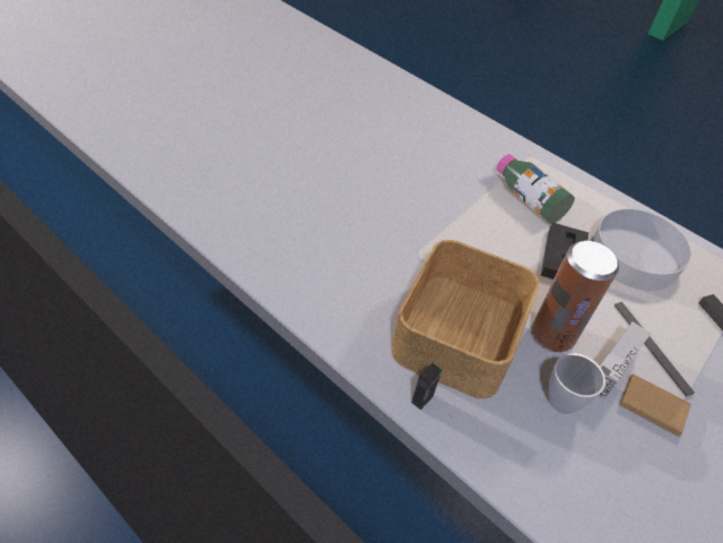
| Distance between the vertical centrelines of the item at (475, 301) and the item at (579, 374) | 134 mm |
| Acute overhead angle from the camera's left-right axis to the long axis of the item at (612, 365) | 49 degrees |
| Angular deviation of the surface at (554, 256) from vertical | 90 degrees |
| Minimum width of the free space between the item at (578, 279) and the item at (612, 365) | 35 mm |
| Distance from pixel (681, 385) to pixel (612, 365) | 100 mm |
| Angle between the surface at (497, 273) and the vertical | 0 degrees |
